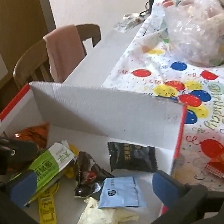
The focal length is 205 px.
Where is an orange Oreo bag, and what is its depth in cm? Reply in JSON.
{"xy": [34, 133], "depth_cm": 33.5}
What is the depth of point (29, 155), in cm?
18.2
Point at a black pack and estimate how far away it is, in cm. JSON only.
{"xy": [132, 156], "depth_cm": 31.0}
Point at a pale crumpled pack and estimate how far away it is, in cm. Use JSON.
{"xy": [105, 216], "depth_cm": 23.6}
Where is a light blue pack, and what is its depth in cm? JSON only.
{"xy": [120, 191], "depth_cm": 26.5}
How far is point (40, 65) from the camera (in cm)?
75.7
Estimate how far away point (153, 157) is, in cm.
32.2
